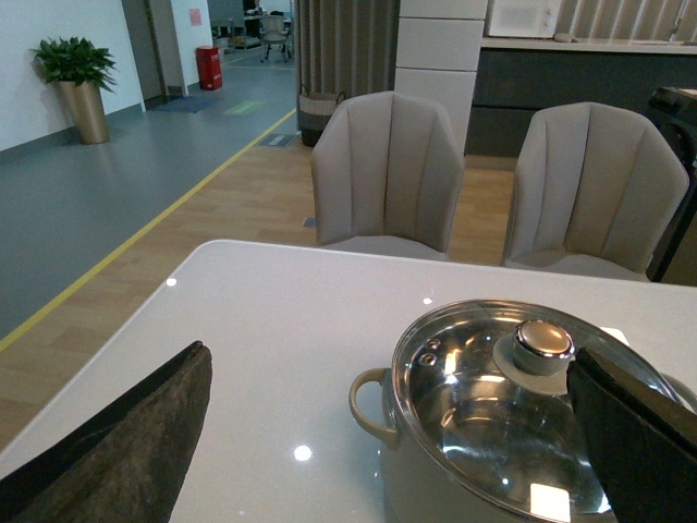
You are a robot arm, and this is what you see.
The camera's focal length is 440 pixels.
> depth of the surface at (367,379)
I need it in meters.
0.395 meters.
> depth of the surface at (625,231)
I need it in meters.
1.369 meters.
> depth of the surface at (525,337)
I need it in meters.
0.336 meters.
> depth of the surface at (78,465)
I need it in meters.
0.062 meters.
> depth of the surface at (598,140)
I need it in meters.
1.300 meters.
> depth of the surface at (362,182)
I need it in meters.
1.467 meters.
